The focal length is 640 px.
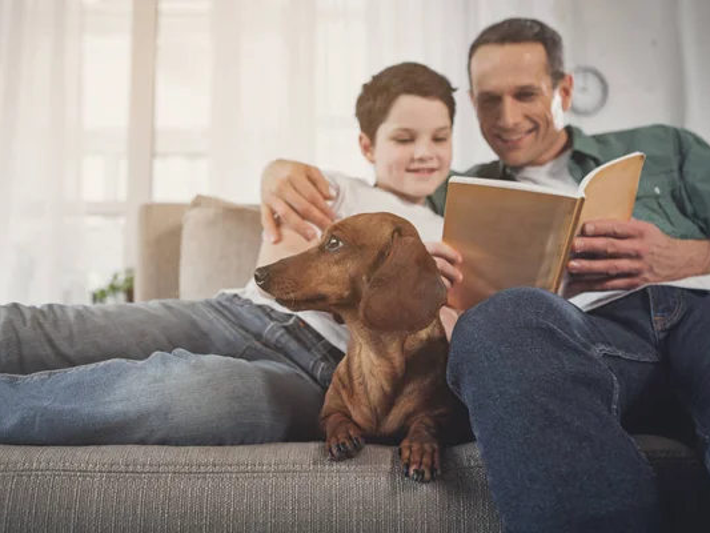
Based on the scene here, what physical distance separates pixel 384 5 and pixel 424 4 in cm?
15

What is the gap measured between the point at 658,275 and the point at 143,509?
2.85 ft

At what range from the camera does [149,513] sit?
2.42 feet

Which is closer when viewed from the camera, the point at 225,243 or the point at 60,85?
the point at 225,243

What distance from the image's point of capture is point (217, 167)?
2.39 meters

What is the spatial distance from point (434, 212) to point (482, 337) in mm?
716

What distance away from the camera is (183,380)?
0.88 meters

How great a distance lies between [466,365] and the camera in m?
0.73

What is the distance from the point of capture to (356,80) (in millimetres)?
2328

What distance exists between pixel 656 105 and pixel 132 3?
2.02 meters

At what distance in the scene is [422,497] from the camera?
73 centimetres

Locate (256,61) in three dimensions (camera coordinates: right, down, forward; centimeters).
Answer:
(-37, -77, 242)

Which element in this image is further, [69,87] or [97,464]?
[69,87]

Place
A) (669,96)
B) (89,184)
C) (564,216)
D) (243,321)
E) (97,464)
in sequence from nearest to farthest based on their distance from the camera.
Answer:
(97,464)
(564,216)
(243,321)
(669,96)
(89,184)

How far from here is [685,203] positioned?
1.32m

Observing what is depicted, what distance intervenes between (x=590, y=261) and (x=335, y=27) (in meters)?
1.66

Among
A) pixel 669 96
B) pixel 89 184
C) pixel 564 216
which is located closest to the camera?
pixel 564 216

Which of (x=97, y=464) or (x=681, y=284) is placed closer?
(x=97, y=464)

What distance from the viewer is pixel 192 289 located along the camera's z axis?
64.0 inches

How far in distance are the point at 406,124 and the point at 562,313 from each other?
72cm

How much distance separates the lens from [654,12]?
2202 millimetres

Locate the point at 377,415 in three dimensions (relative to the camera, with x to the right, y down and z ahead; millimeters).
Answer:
(31, 205, 882)

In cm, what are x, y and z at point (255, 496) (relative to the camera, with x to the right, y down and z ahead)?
(-12, 27, 75)
